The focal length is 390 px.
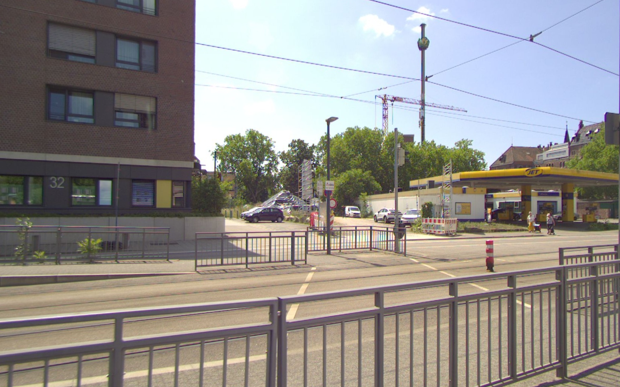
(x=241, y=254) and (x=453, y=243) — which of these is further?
(x=453, y=243)

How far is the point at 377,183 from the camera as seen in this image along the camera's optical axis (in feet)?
239

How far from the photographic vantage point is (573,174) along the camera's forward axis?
144 feet

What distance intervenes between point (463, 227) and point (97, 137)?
80.6ft

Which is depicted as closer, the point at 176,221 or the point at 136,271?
the point at 136,271

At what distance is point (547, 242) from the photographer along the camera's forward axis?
17.6 metres

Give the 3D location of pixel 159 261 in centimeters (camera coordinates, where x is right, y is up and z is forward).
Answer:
(-412, -179, 1070)

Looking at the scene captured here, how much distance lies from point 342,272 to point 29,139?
16726mm

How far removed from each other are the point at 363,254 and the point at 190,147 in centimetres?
1269

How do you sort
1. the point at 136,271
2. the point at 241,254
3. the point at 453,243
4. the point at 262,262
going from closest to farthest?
1. the point at 136,271
2. the point at 262,262
3. the point at 241,254
4. the point at 453,243

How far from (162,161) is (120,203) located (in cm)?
291

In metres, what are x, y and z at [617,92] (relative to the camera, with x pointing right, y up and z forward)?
(3.45, 1.09, 4.49)

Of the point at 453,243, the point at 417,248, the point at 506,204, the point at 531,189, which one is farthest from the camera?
the point at 531,189

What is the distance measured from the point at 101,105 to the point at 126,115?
1190mm

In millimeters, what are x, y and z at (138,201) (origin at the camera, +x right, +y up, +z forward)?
(-8962, -415, 20374)

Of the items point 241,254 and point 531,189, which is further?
point 531,189

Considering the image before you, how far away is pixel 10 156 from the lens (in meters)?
17.8

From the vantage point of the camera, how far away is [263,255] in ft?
37.4

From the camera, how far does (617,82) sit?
443cm

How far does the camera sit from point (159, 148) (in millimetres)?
20642

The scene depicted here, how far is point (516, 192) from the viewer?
6662 centimetres

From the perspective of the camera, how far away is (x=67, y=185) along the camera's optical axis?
18866 mm

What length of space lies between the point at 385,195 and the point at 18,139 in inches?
1768
